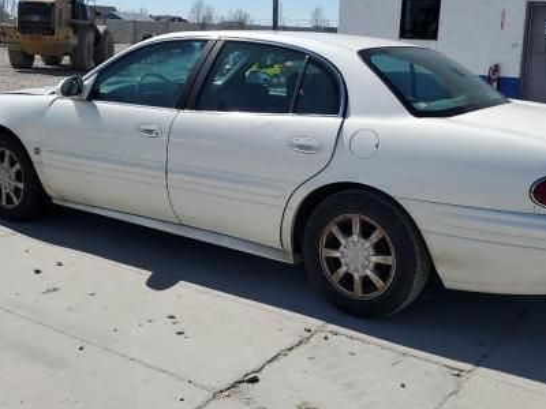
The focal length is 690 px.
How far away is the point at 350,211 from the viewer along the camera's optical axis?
360 cm

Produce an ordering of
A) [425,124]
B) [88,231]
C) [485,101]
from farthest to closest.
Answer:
[88,231], [485,101], [425,124]

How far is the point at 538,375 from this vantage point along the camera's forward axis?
10.5 ft

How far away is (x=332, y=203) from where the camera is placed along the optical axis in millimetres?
3666

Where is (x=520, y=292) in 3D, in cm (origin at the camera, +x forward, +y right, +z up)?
(334, 121, -43)

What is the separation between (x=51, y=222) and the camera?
5351mm

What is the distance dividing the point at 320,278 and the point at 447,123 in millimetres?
1100

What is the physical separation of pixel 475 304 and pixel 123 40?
50218mm

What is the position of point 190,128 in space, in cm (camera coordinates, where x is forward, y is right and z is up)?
(416, -49, 45)

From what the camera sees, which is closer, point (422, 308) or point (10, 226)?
point (422, 308)

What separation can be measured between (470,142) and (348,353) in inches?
46.7

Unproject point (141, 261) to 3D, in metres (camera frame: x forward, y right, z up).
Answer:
(4.62, -0.85, -0.37)

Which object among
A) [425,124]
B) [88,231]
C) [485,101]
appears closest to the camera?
[425,124]

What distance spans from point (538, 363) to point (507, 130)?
1149mm

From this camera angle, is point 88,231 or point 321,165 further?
point 88,231

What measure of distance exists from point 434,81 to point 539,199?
3.79 feet

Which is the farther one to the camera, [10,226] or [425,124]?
[10,226]

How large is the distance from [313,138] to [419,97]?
0.63 m

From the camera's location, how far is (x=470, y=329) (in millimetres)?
3690

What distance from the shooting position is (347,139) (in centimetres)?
359

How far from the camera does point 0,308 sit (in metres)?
3.88

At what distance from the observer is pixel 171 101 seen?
14.3ft

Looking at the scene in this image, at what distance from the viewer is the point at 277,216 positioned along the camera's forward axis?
3.87m
